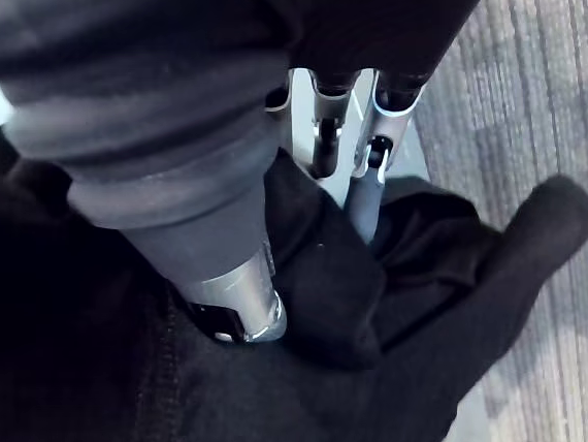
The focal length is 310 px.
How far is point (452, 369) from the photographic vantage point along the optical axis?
160mm

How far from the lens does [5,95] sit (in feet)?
0.12

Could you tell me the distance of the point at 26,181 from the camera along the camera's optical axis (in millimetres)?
64

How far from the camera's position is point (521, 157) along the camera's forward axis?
26.0 centimetres

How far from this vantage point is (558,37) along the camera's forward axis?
222mm

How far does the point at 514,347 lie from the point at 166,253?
38.7 cm

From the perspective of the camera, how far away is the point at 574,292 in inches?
10.74

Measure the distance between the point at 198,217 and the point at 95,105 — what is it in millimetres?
19

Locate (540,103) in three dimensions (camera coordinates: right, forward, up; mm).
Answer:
(190, 241, 90)

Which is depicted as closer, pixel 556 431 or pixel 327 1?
pixel 327 1

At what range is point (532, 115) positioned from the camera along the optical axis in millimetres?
246

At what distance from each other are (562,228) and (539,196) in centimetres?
2.0

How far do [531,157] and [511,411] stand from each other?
29.5cm

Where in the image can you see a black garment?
[384, 314]

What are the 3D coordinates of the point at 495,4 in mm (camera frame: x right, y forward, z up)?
(151, 236, 162)

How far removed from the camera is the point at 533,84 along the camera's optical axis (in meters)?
0.24

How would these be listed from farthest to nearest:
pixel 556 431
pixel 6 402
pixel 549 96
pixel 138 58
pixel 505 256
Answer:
pixel 556 431 > pixel 549 96 > pixel 505 256 > pixel 6 402 > pixel 138 58

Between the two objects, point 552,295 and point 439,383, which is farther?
point 552,295
